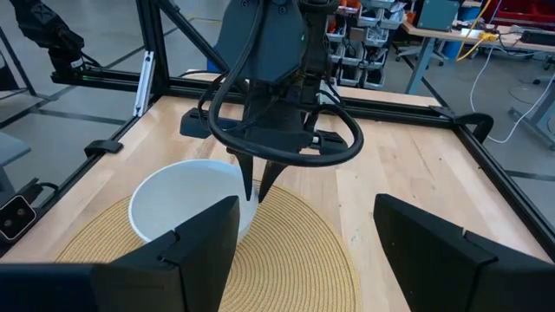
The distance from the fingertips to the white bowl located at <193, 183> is 12 inches.
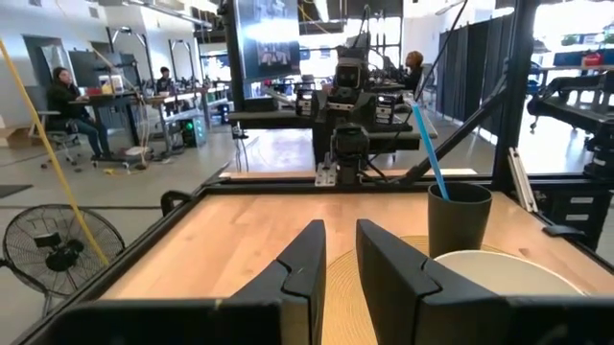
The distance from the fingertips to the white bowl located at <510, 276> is 14 inches.
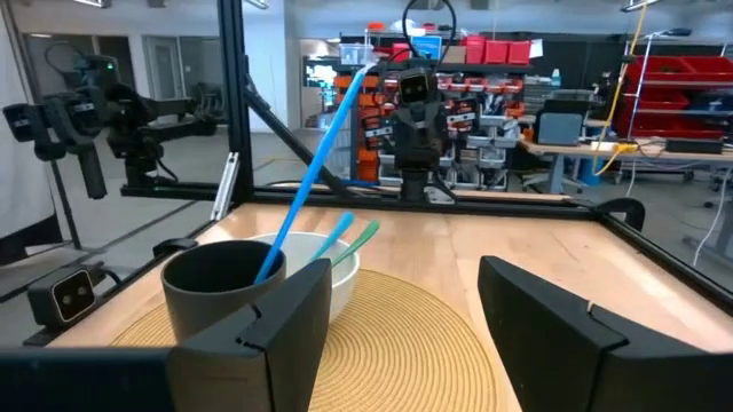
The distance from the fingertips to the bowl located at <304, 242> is 13 inches.
